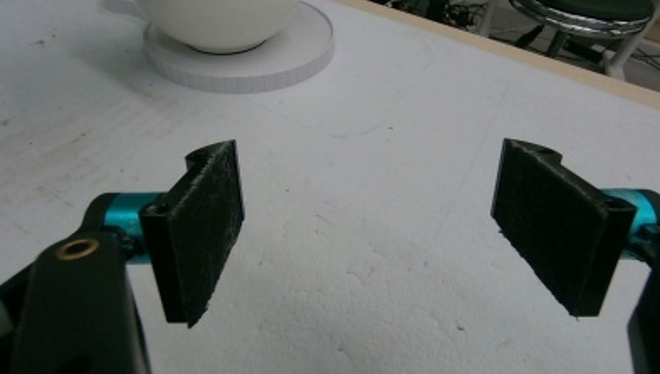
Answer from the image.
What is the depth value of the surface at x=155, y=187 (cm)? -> Approx. 22.0 centimeters.
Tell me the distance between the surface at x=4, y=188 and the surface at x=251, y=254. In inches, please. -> Approx. 6.0 inches.
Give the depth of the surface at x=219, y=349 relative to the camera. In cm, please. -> Approx. 16.1 centimeters.
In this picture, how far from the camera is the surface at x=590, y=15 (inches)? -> Approx. 30.7 inches.
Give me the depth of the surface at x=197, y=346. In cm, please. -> Approx. 16.1 centimeters.
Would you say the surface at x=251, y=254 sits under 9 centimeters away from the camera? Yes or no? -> No.
